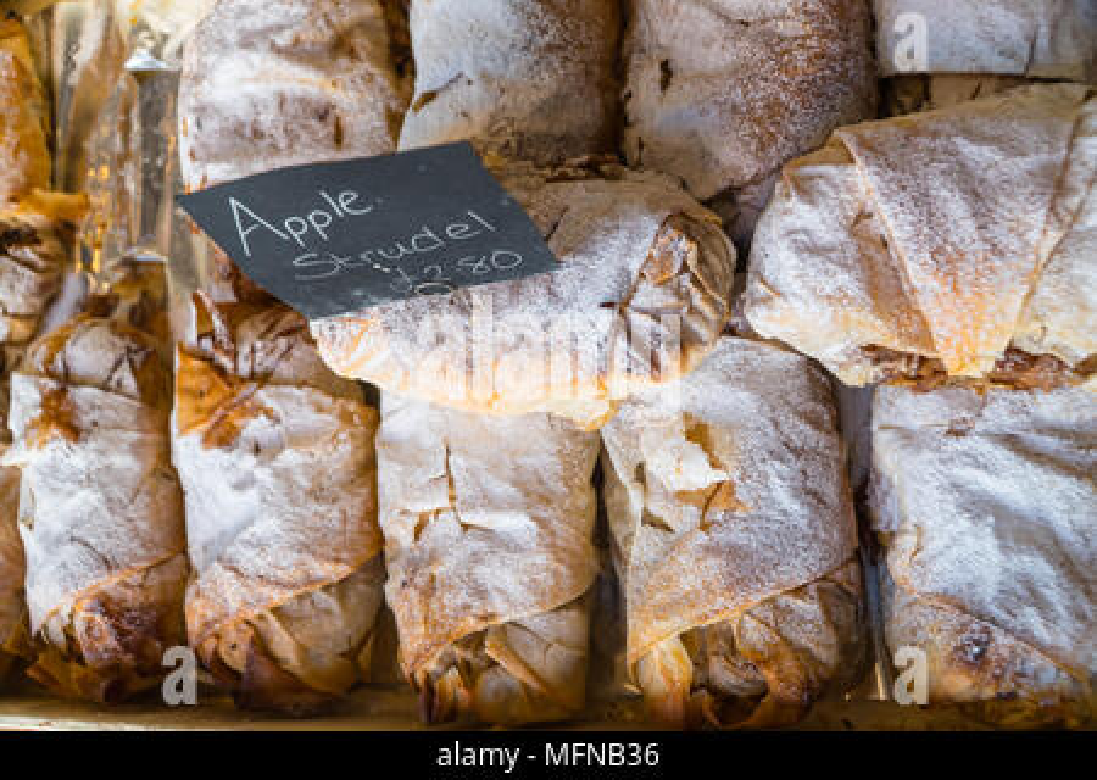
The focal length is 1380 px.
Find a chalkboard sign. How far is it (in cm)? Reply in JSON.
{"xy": [374, 227], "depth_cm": 43.1}
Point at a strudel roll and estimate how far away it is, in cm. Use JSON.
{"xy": [561, 313], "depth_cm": 45.3}
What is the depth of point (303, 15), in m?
0.570
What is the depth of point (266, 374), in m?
0.568
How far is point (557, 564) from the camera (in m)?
0.520
